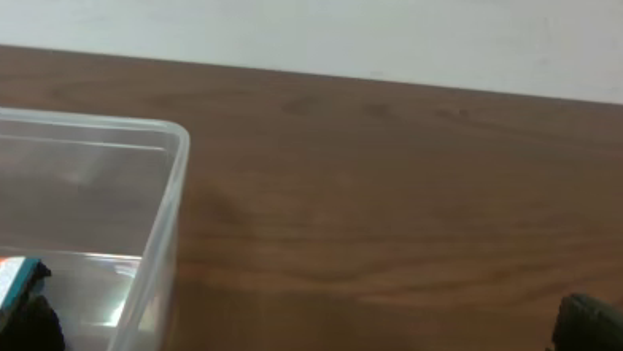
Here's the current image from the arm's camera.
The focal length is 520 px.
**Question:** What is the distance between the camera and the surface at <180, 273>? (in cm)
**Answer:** about 33.1 centimeters

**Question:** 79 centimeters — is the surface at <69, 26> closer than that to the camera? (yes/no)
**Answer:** yes

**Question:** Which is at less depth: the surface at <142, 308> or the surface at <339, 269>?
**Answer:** the surface at <142, 308>

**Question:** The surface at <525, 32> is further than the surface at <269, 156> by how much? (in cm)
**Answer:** about 12.2 centimeters

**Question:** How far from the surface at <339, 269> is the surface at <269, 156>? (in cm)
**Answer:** about 14.2 centimeters

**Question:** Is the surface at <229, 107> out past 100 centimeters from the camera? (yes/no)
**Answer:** no

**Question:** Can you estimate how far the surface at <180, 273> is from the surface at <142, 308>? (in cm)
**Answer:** about 14.8 centimeters

